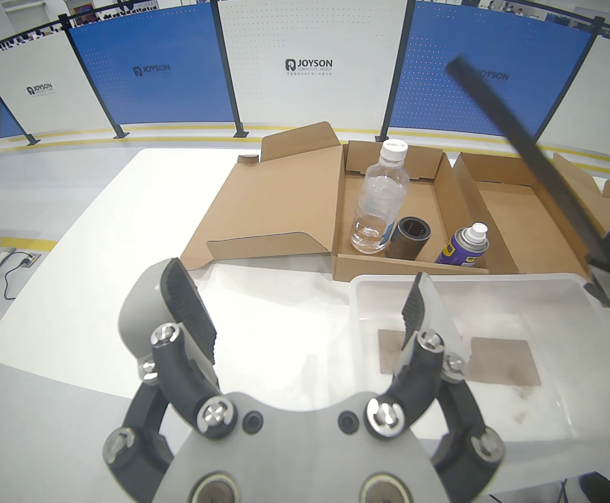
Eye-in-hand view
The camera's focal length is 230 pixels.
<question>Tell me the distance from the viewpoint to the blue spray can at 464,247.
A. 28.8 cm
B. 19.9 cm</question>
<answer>A</answer>
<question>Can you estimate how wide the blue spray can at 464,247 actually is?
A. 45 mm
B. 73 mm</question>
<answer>A</answer>
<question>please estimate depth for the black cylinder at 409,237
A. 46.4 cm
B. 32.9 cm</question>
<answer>B</answer>
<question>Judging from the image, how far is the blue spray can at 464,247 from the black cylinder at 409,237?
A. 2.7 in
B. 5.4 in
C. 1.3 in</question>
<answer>A</answer>
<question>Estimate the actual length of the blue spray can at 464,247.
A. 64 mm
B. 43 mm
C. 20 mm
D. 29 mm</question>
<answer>A</answer>
